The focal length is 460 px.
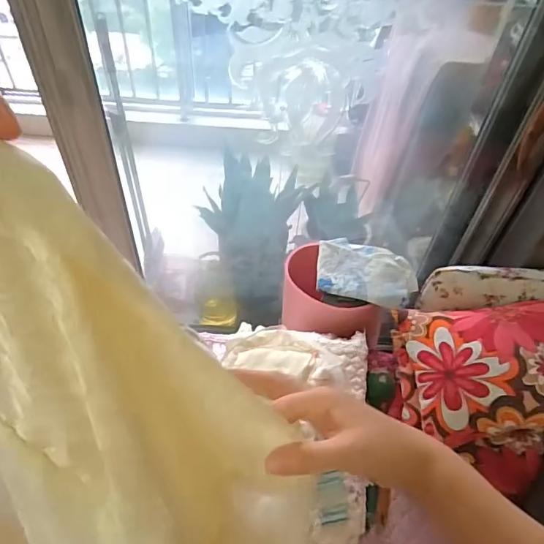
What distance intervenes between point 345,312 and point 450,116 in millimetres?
1014

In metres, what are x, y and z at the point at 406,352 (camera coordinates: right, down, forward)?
(0.314, 0.188, 1.077)

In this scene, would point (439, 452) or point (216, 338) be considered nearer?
point (439, 452)

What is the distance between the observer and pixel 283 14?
88.4 cm

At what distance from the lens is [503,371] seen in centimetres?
97.7

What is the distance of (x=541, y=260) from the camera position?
1187 mm

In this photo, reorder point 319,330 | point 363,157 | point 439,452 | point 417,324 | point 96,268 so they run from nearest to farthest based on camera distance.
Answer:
point 96,268 < point 439,452 < point 417,324 < point 319,330 < point 363,157

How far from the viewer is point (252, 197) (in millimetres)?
1615

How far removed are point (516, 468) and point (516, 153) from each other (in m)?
0.698

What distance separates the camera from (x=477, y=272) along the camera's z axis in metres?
1.125

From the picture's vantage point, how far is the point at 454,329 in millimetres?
1022

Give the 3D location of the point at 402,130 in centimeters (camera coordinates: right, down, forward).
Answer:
(52.3, -56.7, 185.5)

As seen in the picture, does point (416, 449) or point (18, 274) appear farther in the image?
point (416, 449)

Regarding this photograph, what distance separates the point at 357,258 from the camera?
122.9 centimetres

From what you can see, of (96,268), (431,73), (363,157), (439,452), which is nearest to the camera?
(96,268)

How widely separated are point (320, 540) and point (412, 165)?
145.5 cm

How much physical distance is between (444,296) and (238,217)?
2.530 ft

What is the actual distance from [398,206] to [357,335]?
0.696 metres

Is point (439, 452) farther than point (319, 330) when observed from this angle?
No

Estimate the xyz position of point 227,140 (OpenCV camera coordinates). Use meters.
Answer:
(-0.155, -0.454, 1.595)

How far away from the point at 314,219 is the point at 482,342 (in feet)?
3.045

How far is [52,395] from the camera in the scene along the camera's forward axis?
19.5cm

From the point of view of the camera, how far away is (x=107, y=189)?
44.13 inches
